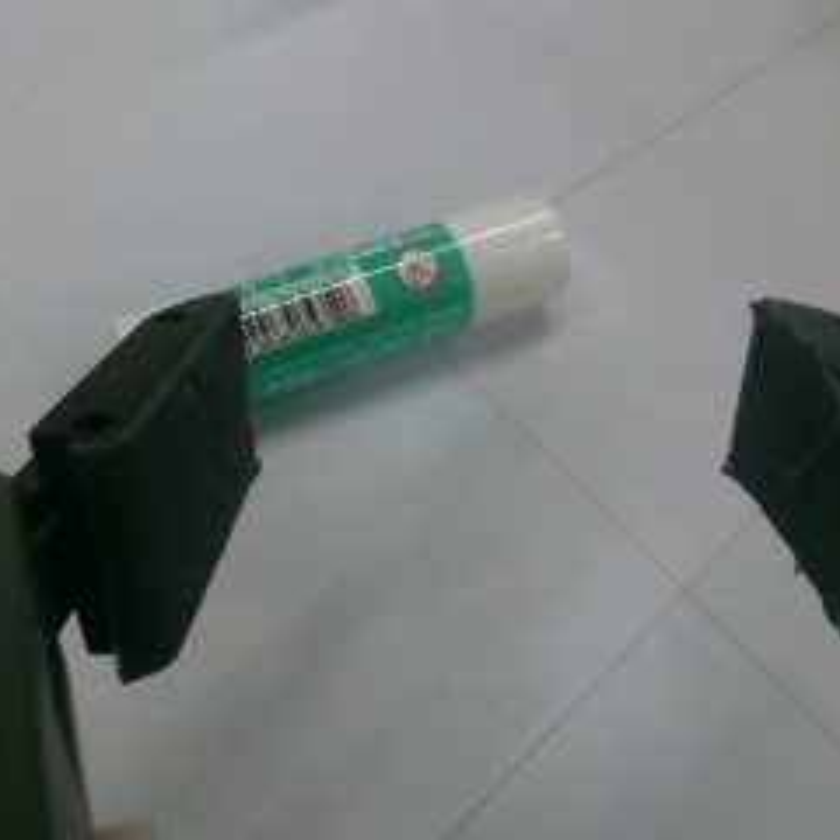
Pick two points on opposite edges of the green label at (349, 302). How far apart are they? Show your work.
Real size ≈ 2.3 cm
Opposite edges: (334, 257), (370, 363)
Size in pixels = √((370 − 334)² + (363 − 257)²) = 112 px
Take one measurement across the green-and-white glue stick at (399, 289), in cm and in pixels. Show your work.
Real size ≈ 2.3 cm
Opposite edges: (383, 241), (417, 344)
Size in pixels = √((417 − 383)² + (344 − 241)²) = 108 px
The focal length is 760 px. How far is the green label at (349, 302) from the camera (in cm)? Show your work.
Distance from the camera = focal length × real size ÷ size in pixels = 760 × 2.3 ÷ 112 = 15.6 cm
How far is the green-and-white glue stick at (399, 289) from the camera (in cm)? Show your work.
Distance from the camera = focal length × real size ÷ size in pixels = 760 × 2.3 ÷ 108 = 16.2 cm
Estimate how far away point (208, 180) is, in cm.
19.5
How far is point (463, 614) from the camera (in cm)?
14.8
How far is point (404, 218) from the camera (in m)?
0.195
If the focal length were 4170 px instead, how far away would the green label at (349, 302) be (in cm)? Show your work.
Distance from the camera = focal length × real size ÷ size in pixels = 4170 × 2.3 ÷ 112 = 85.6 cm
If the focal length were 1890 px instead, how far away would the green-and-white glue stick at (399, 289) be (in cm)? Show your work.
Distance from the camera = focal length × real size ÷ size in pixels = 1890 × 2.3 ÷ 108 = 40.2 cm
